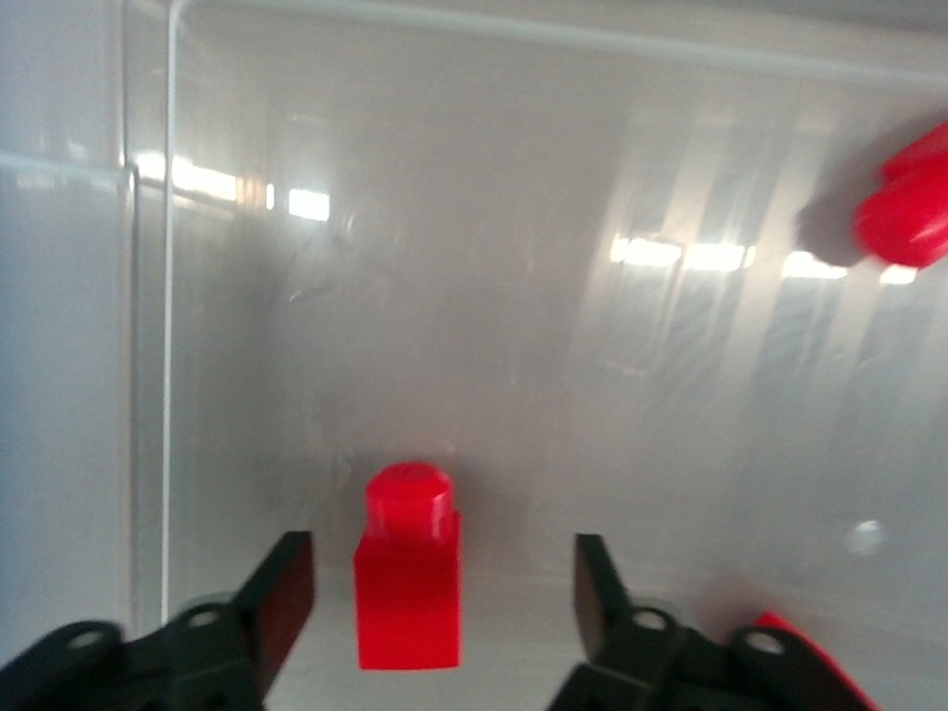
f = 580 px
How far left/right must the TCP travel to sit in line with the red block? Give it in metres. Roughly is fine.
0.01 m to the left.
